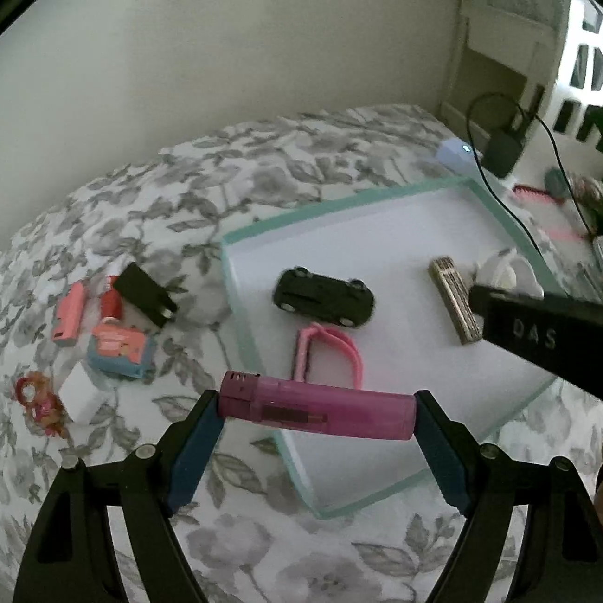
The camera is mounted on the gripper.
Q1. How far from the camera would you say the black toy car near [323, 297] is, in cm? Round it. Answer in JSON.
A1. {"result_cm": 20}

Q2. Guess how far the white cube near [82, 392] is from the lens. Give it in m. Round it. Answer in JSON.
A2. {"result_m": 0.17}

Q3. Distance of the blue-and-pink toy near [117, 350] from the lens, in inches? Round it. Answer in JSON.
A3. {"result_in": 8}

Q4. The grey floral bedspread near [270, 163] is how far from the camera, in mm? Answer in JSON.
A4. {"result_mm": 320}

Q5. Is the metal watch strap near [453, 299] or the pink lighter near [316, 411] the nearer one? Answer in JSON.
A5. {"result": "pink lighter"}

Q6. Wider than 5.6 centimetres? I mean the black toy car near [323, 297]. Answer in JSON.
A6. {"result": false}

